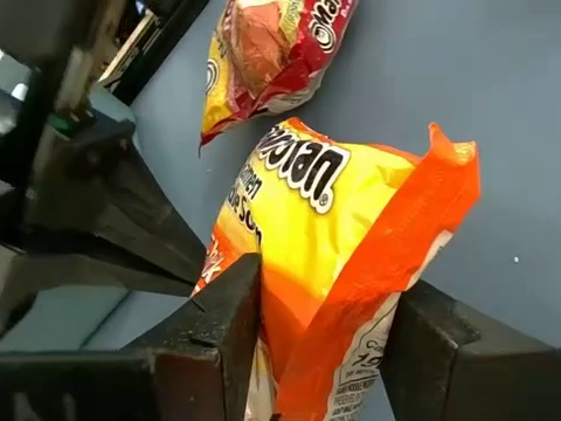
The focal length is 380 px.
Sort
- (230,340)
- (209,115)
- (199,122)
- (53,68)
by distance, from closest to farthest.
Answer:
(230,340), (53,68), (209,115), (199,122)

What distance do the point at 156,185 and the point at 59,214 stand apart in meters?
0.04

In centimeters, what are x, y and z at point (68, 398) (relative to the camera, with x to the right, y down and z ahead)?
(-1.9, 1.7, 3.5)

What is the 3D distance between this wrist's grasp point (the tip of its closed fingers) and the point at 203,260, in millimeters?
62

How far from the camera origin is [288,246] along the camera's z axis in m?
0.09

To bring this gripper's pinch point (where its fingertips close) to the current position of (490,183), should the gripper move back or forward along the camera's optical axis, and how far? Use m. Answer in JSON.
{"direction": "forward", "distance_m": 0.024}

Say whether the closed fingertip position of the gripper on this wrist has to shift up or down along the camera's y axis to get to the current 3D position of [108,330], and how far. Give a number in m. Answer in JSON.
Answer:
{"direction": "down", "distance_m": 0.068}

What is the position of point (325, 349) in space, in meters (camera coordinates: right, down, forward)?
(0.009, 0.028, 0.076)

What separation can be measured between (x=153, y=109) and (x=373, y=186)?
34.9 cm

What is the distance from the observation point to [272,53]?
0.562 feet

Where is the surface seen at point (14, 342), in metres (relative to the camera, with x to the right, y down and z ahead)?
(-0.175, 0.087, 0.249)

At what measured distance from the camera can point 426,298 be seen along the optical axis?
0.247ft

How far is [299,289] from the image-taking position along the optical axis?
0.256 feet

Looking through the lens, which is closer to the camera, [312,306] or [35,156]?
[312,306]

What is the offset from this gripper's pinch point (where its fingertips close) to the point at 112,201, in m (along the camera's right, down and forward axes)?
(-0.072, -0.021, 0.028)

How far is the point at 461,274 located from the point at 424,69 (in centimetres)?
9.6

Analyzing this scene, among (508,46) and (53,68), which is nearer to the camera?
(53,68)

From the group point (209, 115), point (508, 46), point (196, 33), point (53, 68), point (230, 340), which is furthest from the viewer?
point (196, 33)

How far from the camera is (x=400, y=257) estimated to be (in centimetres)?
7.1

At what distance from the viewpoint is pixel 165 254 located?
5.75 inches

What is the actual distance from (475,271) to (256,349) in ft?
0.27

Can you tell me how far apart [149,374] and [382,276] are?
1.92 inches

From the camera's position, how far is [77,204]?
0.13 metres

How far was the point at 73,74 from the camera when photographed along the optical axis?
124mm

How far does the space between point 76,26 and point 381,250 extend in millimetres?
108

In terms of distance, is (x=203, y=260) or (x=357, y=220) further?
(x=203, y=260)

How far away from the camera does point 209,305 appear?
0.07m
